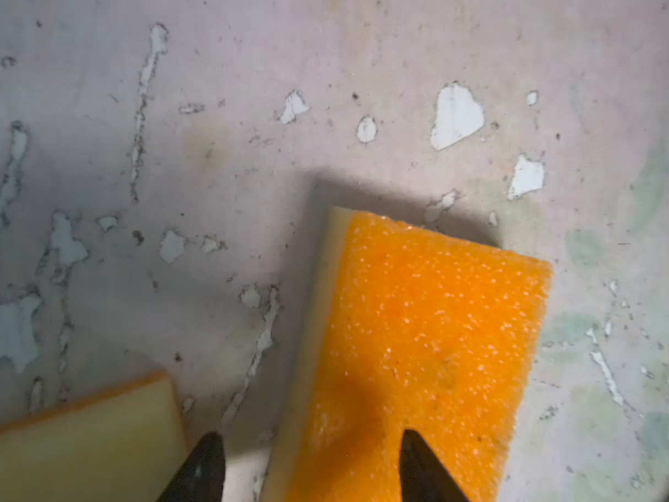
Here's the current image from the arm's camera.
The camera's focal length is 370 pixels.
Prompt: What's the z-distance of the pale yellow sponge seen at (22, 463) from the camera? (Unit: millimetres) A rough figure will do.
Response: In camera coordinates, the pale yellow sponge seen at (22, 463) has a depth of 81 mm.

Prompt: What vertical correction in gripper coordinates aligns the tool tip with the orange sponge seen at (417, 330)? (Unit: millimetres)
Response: The TCP, moving up or down in the gripper's own frame to center on the orange sponge seen at (417, 330), needs to go 21 mm up.

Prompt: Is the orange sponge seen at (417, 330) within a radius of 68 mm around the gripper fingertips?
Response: yes

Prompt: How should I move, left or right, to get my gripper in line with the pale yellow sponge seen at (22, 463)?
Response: With the gripper as reference, the pale yellow sponge seen at (22, 463) sits to the left.

